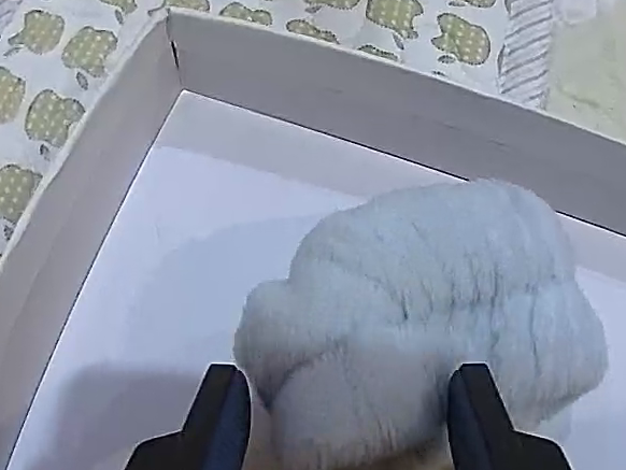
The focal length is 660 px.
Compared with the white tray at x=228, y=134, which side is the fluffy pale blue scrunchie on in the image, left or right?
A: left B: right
B
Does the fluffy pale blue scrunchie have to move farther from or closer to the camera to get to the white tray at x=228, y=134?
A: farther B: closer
A
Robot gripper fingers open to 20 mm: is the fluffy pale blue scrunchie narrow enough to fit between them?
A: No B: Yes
A
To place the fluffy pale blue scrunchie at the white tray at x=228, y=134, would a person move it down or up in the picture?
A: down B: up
B
